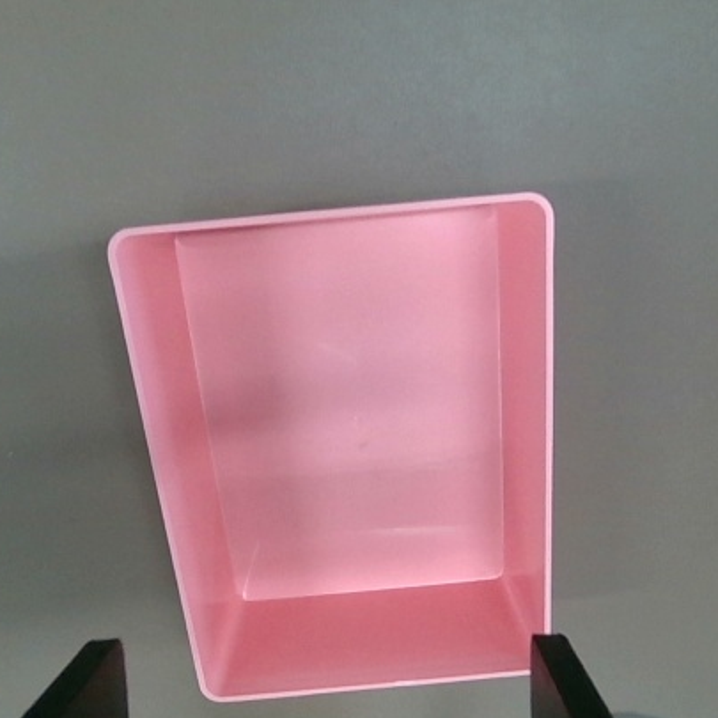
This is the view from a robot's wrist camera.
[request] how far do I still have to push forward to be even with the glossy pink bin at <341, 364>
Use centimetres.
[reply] About 33.7 centimetres.
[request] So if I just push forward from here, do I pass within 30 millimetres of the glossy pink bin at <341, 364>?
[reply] No
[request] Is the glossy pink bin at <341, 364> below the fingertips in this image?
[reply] No.
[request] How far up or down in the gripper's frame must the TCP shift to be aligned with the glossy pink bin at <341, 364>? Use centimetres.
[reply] 4.5 centimetres up.
